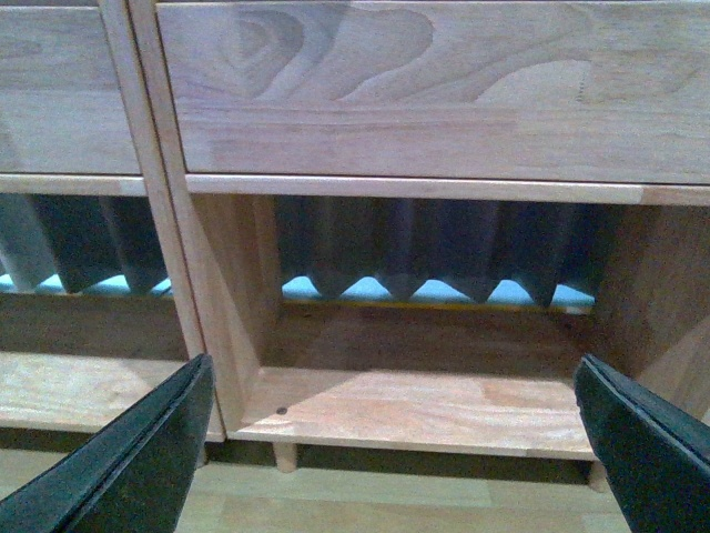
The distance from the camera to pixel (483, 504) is 25.5 inches.
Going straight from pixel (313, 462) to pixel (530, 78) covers 24.4 inches.
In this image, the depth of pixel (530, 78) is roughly 12.7 inches.
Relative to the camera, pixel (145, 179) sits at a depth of 15.2 inches.
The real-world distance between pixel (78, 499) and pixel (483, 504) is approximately 27.7 inches.
